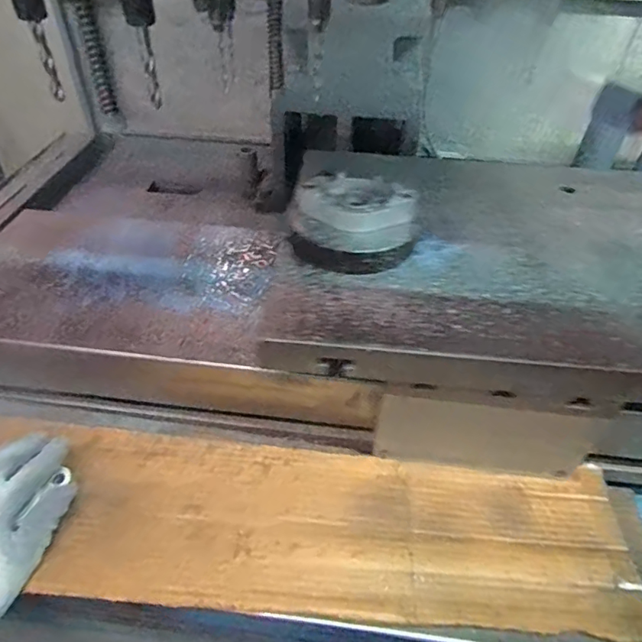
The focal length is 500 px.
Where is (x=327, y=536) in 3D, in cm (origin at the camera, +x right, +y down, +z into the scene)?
(0.5, 18.1, 41.6)

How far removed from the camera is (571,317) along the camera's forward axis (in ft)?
1.287

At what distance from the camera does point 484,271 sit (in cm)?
43.3

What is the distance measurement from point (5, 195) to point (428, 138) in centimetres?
72.7

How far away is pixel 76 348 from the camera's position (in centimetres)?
45.3

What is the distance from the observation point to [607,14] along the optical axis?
2.626ft

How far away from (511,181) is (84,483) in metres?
0.535

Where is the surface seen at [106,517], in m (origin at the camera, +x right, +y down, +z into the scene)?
(-0.185, 0.169, 0.427)

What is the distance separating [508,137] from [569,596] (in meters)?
0.815

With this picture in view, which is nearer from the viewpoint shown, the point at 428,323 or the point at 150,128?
the point at 428,323

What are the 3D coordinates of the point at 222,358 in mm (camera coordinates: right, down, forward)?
(-89, 33, 448)

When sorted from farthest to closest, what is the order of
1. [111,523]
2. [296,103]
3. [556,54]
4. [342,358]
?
[556,54] > [296,103] > [111,523] > [342,358]

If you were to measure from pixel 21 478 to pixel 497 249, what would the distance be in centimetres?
45.9

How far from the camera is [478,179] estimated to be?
0.557 metres

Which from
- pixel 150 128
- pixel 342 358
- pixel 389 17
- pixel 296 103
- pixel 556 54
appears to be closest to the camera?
pixel 342 358

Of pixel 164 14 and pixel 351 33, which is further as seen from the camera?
pixel 164 14

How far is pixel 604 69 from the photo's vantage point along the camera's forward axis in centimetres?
86.0

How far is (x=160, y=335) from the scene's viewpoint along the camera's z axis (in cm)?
46.7

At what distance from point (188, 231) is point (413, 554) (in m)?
0.422

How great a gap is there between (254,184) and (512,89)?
0.497m

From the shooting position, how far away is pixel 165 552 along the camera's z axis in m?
0.405

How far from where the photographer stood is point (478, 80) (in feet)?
2.879

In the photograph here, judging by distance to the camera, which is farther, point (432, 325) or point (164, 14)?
point (164, 14)
